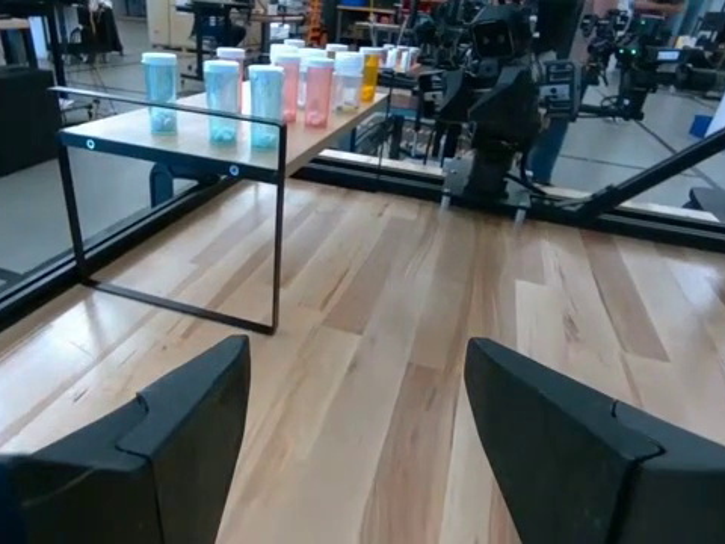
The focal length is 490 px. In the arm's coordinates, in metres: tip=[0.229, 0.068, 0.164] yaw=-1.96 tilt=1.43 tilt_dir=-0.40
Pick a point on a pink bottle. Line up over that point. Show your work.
Pink bottle: pixel (317, 62)
Going straight down, the gripper lands: below the image
Gap right in the image ≈ -0.019 m
Gap up in the image ≈ 0.394 m
Image right, in the arm's axes = (cos(yaw), sin(yaw)) = (cos(-1.96), sin(-1.96)) = (-0.379, -0.925)
Image up, in the arm's axes = (-sin(yaw), cos(yaw)) = (0.925, -0.379)
Move = gap right × image right + gap up × image up = -0.019 × (-0.379, -0.925) + 0.394 × (0.925, -0.379) = (0.372, -0.132) m
Goal = tip + move = (0.229, 0.068) + (0.372, -0.132) = (0.601, -0.064) m
Length of the move = √(0.372² + (-0.132)²) = 0.395 m
Already lined up (within 0.02 m)? 0.395 ≥ 0.02, so no
